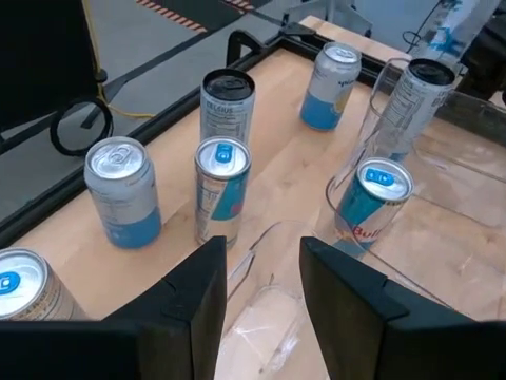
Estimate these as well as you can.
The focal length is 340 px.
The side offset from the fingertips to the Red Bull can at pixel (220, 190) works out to 0.027 m to the left.
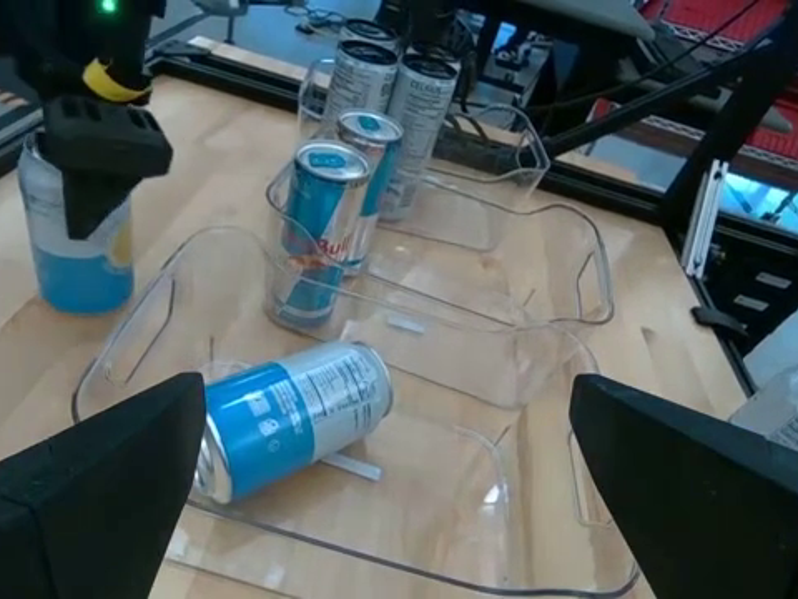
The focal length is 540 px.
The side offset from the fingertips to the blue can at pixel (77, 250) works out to 0.188 m to the left.
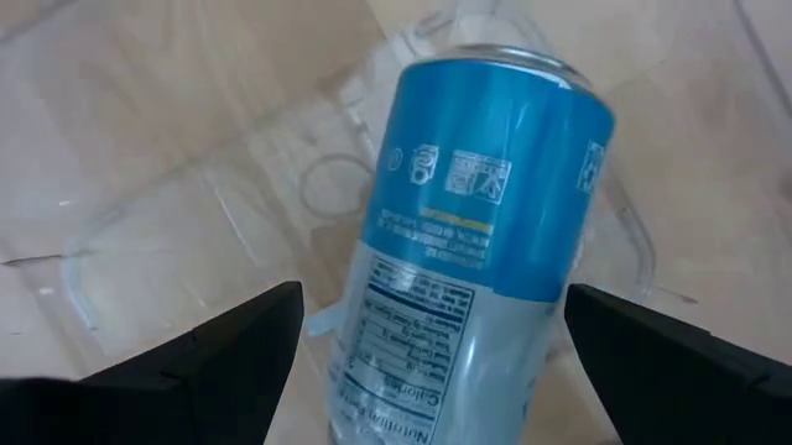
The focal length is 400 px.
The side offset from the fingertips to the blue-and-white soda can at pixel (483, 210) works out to 0.008 m to the right.
